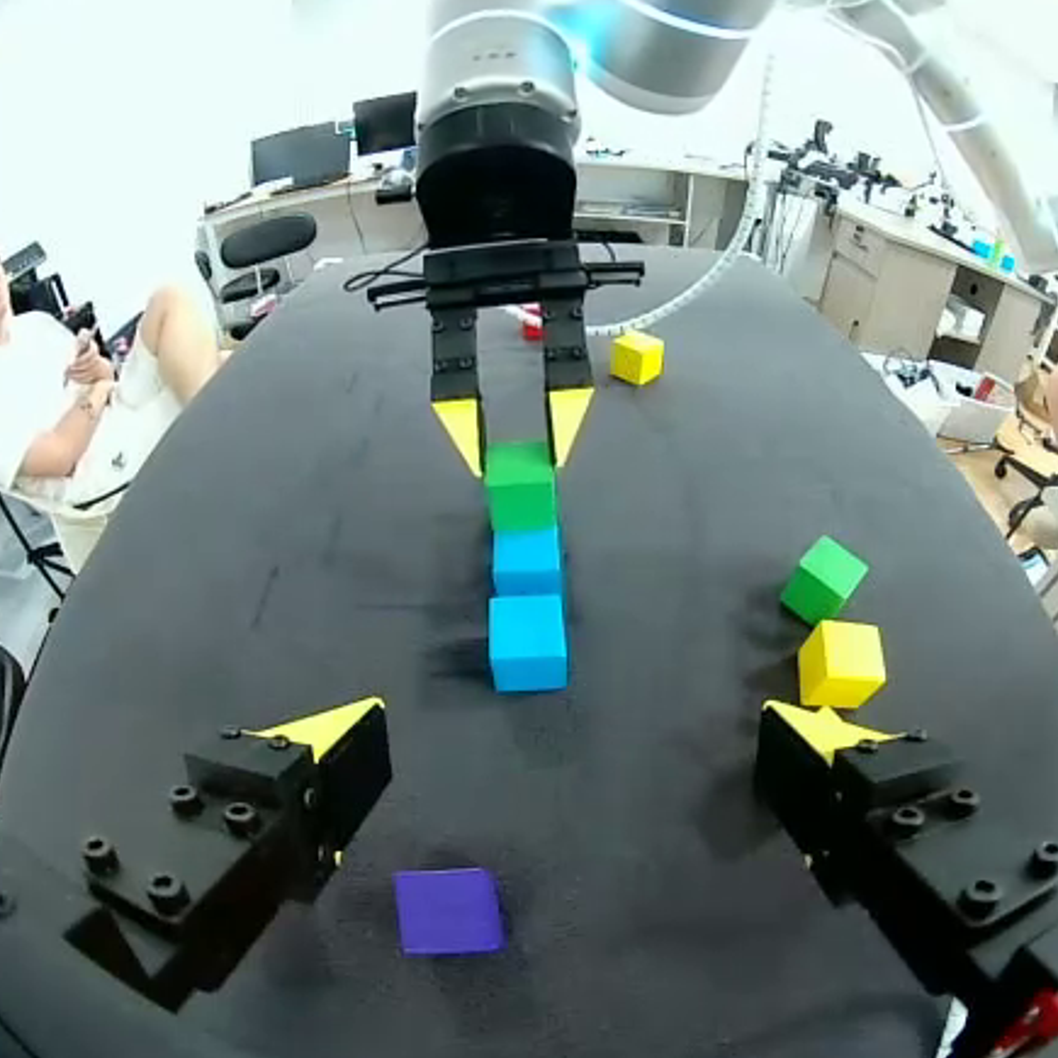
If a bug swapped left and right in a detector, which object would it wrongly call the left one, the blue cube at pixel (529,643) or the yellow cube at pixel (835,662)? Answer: The yellow cube.
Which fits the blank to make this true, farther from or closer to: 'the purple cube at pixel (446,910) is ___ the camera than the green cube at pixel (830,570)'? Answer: Closer to.
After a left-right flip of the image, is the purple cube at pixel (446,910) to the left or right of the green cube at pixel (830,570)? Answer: Right.
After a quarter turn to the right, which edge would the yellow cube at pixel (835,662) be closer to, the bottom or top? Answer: Bottom.
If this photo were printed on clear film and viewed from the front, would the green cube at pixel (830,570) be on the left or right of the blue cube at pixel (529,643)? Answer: Right.
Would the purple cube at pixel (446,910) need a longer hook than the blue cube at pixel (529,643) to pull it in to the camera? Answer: No.
